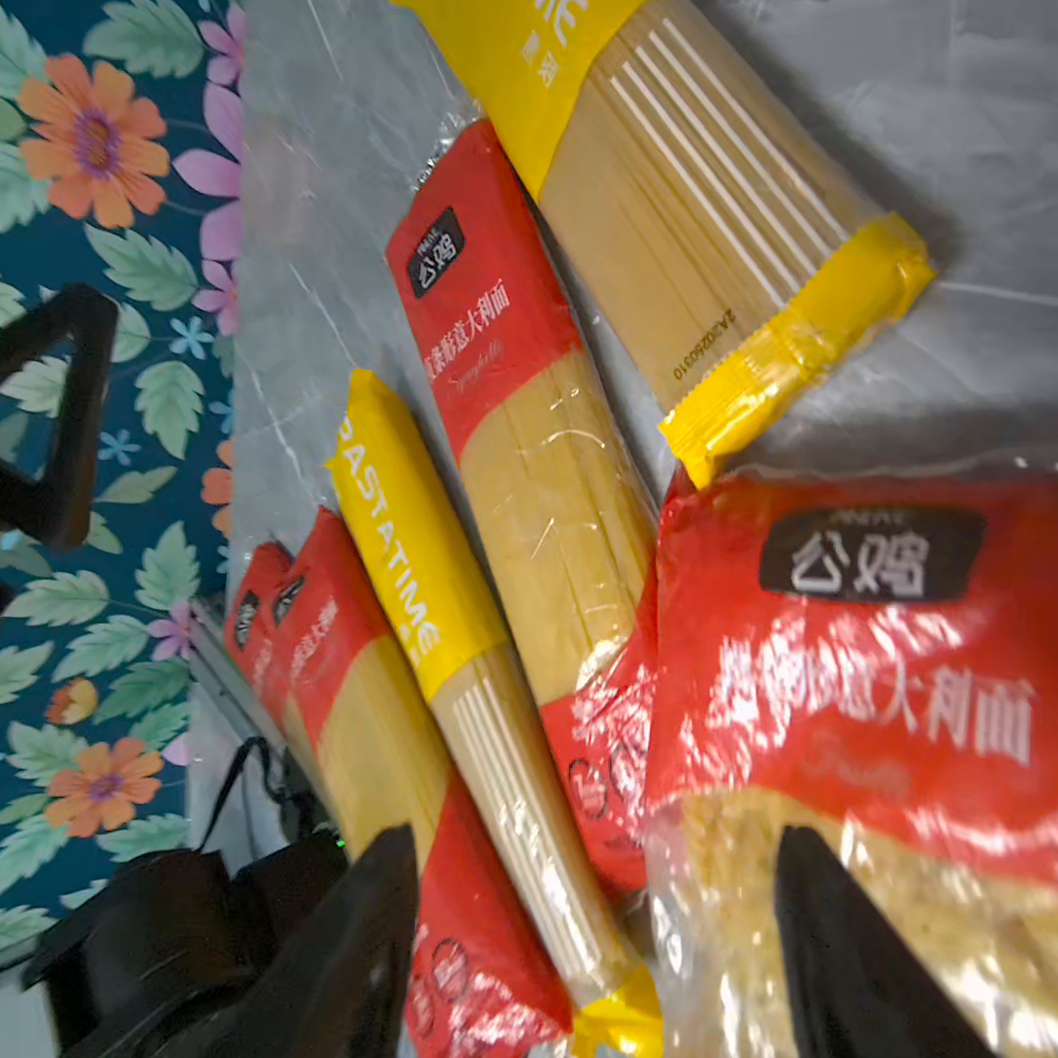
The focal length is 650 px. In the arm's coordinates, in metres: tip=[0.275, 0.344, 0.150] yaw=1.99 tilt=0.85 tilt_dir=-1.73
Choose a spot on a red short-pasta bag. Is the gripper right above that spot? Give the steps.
Red short-pasta bag: pixel (1028, 631)
Spot straight below the gripper: (815, 714)
Gap right in the picture ≈ 0.041 m
Gap up in the picture ≈ 0.025 m
Picture right, in the arm's axes = (cos(yaw), sin(yaw)) = (cos(1.99), sin(1.99)) = (-0.407, 0.913)
Picture up, in the arm's axes = (-sin(yaw), cos(yaw)) = (-0.913, -0.407)
Move = gap right * picture right + gap up * picture up = 0.041 * (-0.407, 0.913) + 0.025 * (-0.913, -0.407) = (-0.040, 0.027) m
New position = tip + move = (0.275, 0.344) + (-0.040, 0.027) = (0.235, 0.371) m
Distance to move = sqrt((-0.040)^2 + 0.027^2) = 0.048 m
Lined up (within 0.02 m)? 0.048 >= 0.02, so no
